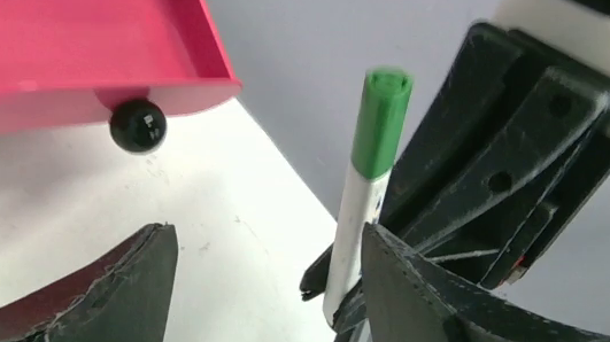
If the left side of the image is trimmed away right up to the gripper, is the black knob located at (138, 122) removed?
1) no
2) yes
Answer: 2
Which direction, left or right, would you tug the black knob to get it farther from the middle of the image?
1) left
2) right
Answer: 1
